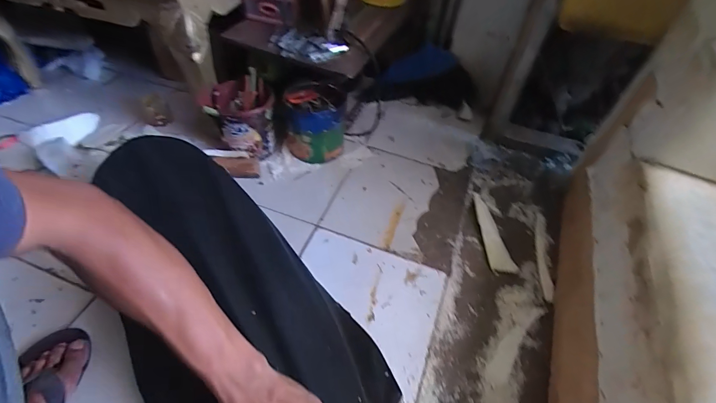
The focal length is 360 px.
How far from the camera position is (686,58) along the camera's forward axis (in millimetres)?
561

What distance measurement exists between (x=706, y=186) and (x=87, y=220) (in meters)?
0.795

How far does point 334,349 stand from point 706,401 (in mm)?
388

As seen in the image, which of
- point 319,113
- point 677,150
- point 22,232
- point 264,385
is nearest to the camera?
point 22,232

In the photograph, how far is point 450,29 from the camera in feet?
3.432

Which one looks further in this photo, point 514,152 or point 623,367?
point 514,152

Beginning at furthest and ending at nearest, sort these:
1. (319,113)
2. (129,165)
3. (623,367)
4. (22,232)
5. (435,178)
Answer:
(435,178) > (319,113) > (129,165) > (623,367) > (22,232)

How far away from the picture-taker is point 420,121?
1051 millimetres

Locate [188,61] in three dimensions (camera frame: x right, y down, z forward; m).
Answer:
(-0.346, -0.285, 0.729)

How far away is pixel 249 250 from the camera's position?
57.4 centimetres

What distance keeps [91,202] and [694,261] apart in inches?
26.34

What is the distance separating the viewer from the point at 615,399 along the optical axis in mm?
421

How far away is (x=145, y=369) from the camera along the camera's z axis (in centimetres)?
52.6

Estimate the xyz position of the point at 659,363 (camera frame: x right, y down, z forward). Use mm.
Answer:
(318, 171, 376)

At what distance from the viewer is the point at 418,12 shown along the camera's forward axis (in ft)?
3.386

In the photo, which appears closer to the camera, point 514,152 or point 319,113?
point 319,113

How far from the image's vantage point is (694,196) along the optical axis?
0.516m

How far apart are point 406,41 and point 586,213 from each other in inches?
27.95

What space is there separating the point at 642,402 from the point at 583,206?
0.447m

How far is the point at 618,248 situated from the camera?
542 mm

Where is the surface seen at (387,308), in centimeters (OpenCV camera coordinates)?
(5.6, 20.0, 66.6)

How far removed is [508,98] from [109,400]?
1.081 meters

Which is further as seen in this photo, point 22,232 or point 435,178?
point 435,178
